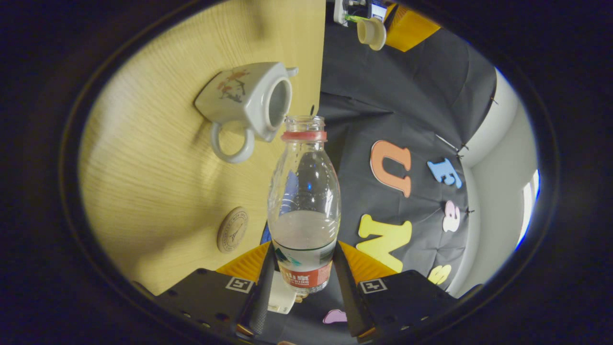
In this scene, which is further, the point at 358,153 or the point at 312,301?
the point at 358,153

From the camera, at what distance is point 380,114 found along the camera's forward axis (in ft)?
1.979

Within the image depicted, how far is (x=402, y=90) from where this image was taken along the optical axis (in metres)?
0.580

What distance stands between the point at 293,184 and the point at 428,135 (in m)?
0.854

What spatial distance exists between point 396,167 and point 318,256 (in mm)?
670

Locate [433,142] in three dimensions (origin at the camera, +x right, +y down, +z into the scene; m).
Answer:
(0.662, -0.262, 0.568)

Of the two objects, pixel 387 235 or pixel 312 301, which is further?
pixel 387 235

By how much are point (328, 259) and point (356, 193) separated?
60.5 cm

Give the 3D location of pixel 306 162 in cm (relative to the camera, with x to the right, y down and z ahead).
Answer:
(0.2, -1.7, 9.5)

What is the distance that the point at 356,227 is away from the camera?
0.605 m

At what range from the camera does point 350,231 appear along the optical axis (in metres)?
0.596

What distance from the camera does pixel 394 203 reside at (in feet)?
2.224

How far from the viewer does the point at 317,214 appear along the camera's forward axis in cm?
9.7

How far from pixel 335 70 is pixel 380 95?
274 mm

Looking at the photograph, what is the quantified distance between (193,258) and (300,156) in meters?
0.219

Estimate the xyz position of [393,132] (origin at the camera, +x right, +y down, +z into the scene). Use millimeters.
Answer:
(419, -288, 602)

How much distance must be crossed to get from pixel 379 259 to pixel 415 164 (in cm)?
51.0

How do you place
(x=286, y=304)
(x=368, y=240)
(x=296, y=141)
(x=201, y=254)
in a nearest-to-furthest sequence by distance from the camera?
(x=296, y=141) < (x=201, y=254) < (x=286, y=304) < (x=368, y=240)

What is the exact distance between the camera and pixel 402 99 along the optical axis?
583mm

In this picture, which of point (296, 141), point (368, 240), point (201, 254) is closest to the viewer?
point (296, 141)

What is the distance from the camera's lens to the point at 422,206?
680 millimetres

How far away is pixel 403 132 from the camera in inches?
23.37
